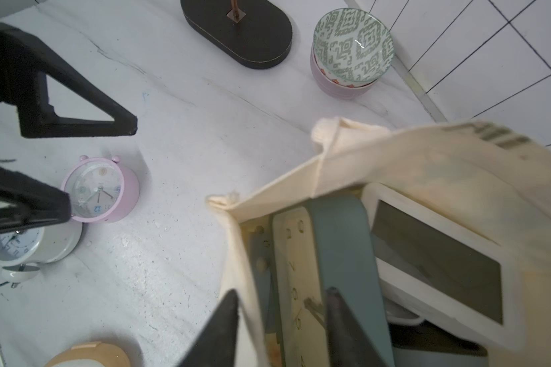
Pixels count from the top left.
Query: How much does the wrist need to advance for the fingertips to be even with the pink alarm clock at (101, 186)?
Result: about 20.0 centimetres
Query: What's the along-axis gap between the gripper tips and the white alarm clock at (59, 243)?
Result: about 14.9 centimetres
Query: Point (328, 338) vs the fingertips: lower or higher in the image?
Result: lower
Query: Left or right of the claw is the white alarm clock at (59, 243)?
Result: left
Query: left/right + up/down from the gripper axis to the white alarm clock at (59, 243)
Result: 28.5 centimetres to the left / 11.2 centimetres down
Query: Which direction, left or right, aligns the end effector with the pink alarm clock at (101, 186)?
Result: left
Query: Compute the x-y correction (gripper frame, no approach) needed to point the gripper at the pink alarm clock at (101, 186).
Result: 25.1 centimetres to the left / 6.4 centimetres down
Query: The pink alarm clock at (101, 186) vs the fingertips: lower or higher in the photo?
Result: higher
